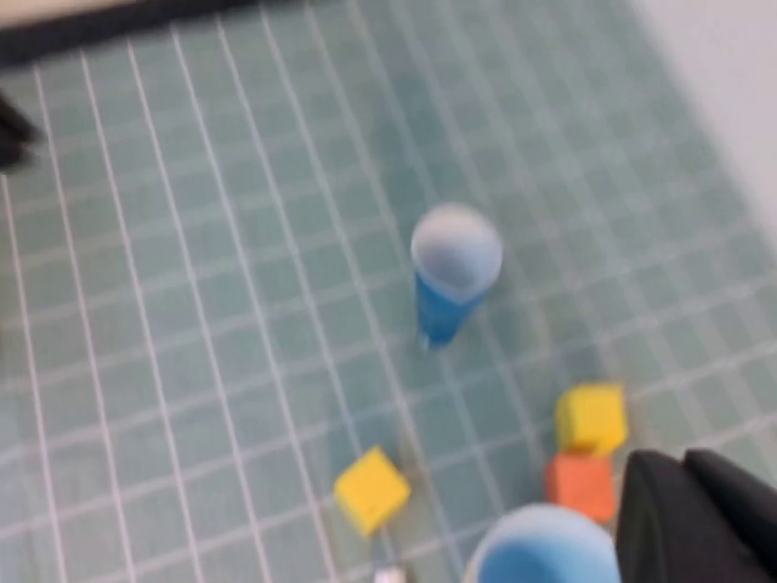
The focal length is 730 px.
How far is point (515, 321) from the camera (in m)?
0.533
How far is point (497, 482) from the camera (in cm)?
48.4
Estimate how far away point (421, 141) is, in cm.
59.5
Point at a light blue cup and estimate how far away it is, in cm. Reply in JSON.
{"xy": [457, 243], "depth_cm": 43.3}
